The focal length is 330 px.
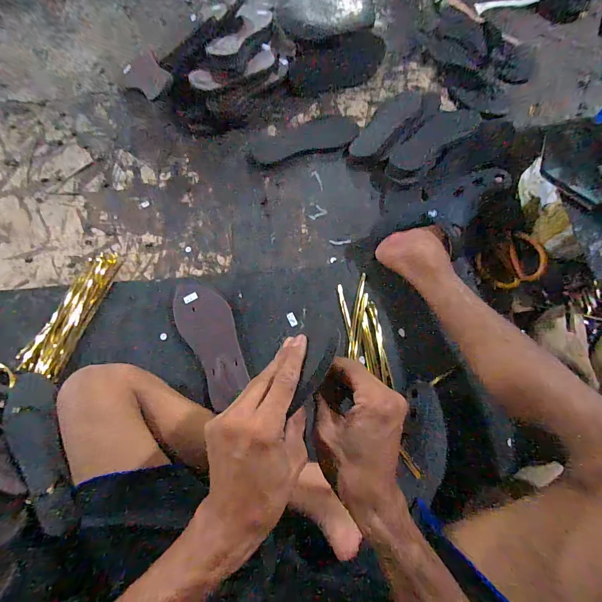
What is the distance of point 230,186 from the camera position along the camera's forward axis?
0.69 meters

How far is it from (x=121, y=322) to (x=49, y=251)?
241 mm

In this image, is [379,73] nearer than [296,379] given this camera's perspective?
No

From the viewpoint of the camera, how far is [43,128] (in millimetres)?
748

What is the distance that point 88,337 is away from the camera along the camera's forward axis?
0.60 meters

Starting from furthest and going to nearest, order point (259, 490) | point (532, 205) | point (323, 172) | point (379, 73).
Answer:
point (379, 73)
point (323, 172)
point (532, 205)
point (259, 490)

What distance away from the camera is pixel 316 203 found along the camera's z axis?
0.67 meters

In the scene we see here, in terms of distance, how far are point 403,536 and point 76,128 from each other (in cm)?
96.6

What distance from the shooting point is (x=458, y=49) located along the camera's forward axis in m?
0.79

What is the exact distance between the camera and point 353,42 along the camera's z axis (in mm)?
743

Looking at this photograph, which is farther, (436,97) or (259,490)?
(436,97)

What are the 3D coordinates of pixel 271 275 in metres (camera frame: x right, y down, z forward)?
(-0.056, -0.048, 0.626)

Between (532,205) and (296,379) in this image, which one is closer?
(296,379)

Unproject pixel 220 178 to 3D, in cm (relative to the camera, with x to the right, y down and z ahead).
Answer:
(-17.2, -26.3, 69.8)

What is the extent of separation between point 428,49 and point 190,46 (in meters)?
0.56

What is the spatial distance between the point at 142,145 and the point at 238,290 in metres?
0.42

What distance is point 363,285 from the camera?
595mm

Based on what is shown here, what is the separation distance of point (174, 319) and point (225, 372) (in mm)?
143

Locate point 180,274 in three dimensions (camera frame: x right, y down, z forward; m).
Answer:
(-0.236, -0.051, 0.638)

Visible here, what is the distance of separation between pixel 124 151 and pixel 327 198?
47.2 centimetres

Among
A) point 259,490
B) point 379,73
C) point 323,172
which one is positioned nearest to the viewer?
point 259,490

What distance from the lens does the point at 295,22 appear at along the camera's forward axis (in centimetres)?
72.6

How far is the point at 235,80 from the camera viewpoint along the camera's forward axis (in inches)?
28.22
